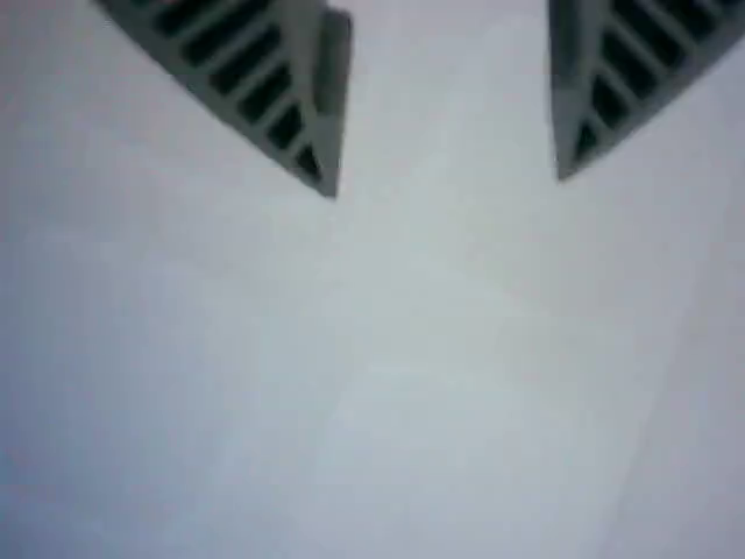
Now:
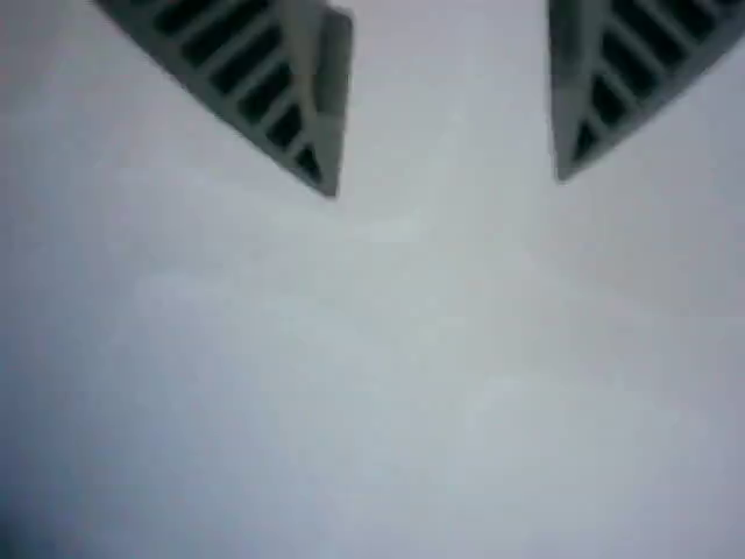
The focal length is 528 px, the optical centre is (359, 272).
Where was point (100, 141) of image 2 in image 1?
[167, 134]
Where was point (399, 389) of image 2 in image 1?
[433, 403]
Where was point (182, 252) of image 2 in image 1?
[234, 248]
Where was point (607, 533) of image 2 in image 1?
out of view
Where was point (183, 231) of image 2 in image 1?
[238, 228]
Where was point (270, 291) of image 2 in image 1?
[316, 295]
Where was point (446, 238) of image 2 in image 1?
[492, 260]
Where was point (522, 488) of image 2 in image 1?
[545, 513]
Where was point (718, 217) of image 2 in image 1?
out of view
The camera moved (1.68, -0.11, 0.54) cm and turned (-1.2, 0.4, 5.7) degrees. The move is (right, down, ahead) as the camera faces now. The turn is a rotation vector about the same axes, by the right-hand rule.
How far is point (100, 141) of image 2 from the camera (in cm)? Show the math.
In image 1: (167, 134)
Lens distortion: small
With the camera's turn undone = (167, 134) rotated by (1.2, -0.4, -5.7) degrees = (148, 142)
Shift in x = 148 - 100 = 48 px
Pixels from centre = 148 - 359 = -211 px
Depth = (focal length * move right - pixels from centre * move ahead) / shift = (528 * 1.68 - (-211) * 0.54) / 48 = (887.04 - (-113.94)) / 48 = 1000.98 / 48 = 20.9 cm
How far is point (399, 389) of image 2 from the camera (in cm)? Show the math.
In image 1: (433, 403)
Lens distortion: small
With the camera's turn undone = (433, 403) rotated by (1.2, -0.4, -5.7) degrees = (441, 383)
Shift in x = 441 - 399 = 42 px
Pixels from centre = 441 - 359 = 82 px
Depth = (focal length * move right - pixels from centre * move ahead) / shift = (528 * 1.68 - 82 * 0.54) / 42 = (887.04 - 44.28) / 42 = 842.76 / 42 = 20.1 cm
